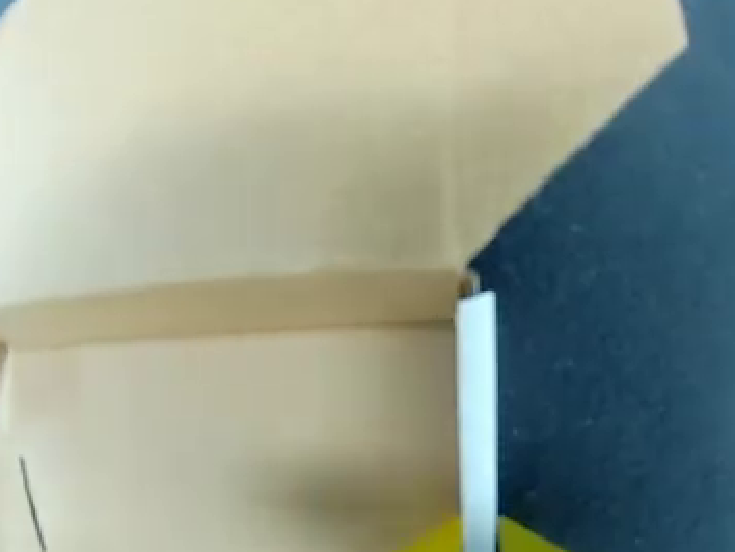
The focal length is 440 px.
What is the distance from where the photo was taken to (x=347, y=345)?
0.105 metres

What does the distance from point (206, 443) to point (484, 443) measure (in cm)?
8.4

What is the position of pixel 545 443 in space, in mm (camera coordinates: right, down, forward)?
(42, 40, 93)

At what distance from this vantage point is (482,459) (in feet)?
0.211

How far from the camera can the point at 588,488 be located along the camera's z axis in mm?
89

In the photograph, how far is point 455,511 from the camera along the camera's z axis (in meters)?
0.096

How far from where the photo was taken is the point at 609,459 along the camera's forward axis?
0.088 meters

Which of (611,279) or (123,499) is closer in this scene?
(611,279)

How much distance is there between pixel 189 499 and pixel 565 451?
0.110m

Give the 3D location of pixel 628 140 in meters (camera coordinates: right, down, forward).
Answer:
(0.067, -0.040, 0.099)

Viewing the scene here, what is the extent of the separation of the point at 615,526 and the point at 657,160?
0.101 m

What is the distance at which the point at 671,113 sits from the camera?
0.097m

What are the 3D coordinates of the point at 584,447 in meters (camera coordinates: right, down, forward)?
(0.052, 0.041, 0.090)

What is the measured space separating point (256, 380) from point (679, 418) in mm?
112

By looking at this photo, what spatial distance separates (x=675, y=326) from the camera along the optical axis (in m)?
0.089

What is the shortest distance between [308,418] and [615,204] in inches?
3.77

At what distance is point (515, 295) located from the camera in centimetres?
9.9

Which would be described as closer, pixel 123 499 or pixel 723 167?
pixel 723 167

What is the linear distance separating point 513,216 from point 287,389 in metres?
0.071

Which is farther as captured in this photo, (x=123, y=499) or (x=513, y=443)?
(x=123, y=499)

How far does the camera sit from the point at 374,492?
0.328 ft
